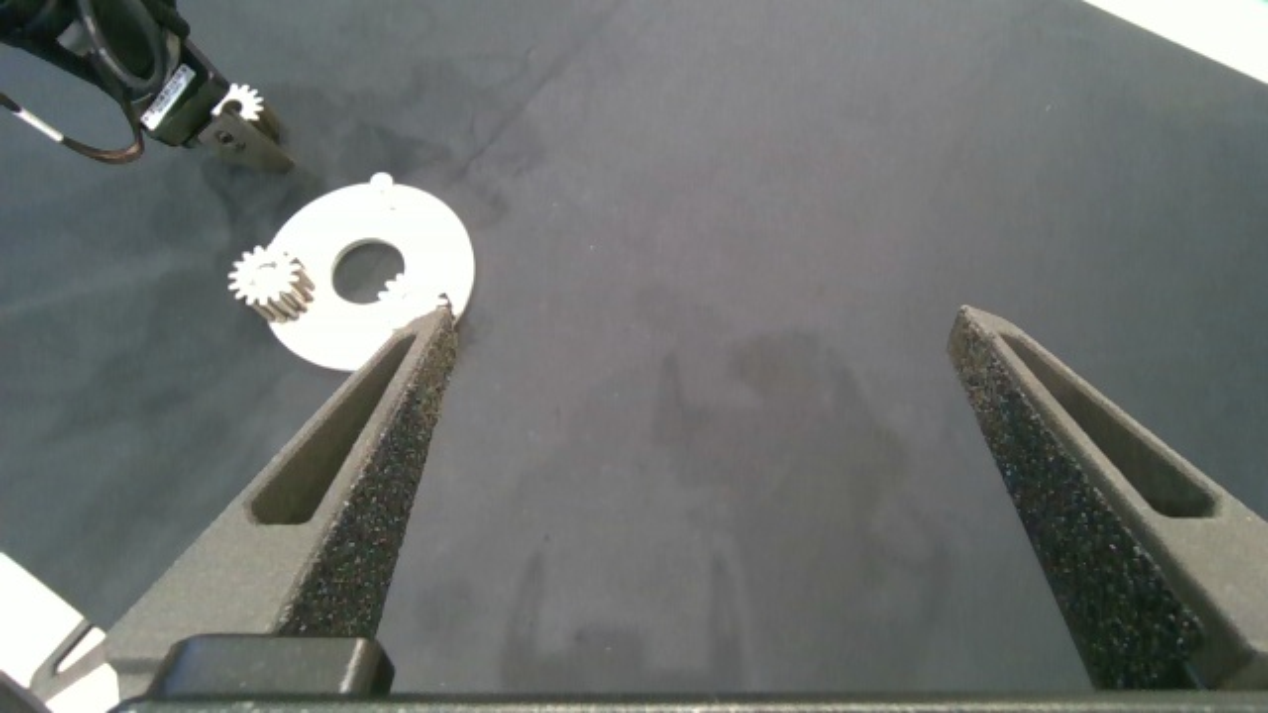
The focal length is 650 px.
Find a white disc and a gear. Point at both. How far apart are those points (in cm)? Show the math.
White disc: at (377, 210), depth ~ 43.7 cm
Gear: at (270, 284), depth ~ 40.2 cm
Gap across the image ~ 7.6 cm
Depth gap = 43.7 - 40.2 = 3.5 cm
Total distance = sqrt(gap across the image**2 + depth gap**2) = sqrt(7.6**2 + 3.5**2) = 8.4 cm
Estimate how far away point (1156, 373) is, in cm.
43.6
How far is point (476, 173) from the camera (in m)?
0.464
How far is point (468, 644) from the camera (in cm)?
35.7
